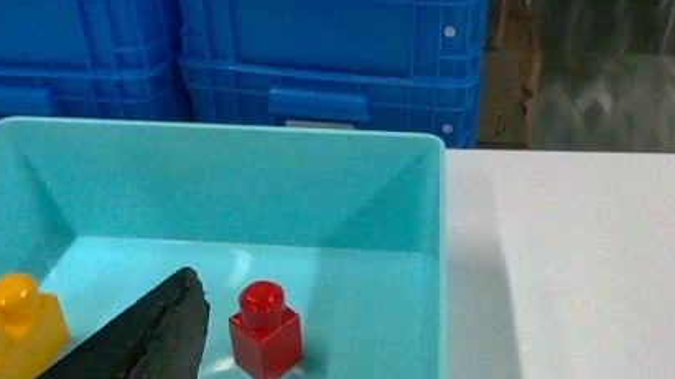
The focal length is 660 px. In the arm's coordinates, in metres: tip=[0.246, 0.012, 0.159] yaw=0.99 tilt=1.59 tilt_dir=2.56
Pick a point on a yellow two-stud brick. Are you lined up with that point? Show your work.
Yellow two-stud brick: pixel (0, 335)
Going straight down, the gripper lands: below the image
Error right in the image: about -0.226 m
Error up in the image: about 0.179 m
Image right, in the arm's axes = (cos(yaw), sin(yaw)) = (cos(0.99), sin(0.99)) = (0.549, 0.836)
Image up, in the arm's axes = (-sin(yaw), cos(yaw)) = (-0.836, 0.549)
Move = error right * image right + error up * image up = -0.226 * (0.549, 0.836) + 0.179 * (-0.836, 0.549) = (-0.274, -0.091) m
Target = tip + move = (0.246, 0.012) + (-0.274, -0.091) = (-0.028, -0.079) m
Length of the move = sqrt((-0.274)^2 + (-0.091)^2) = 0.289 m
Lined up (within 0.02 m)? 0.289 >= 0.02, so no
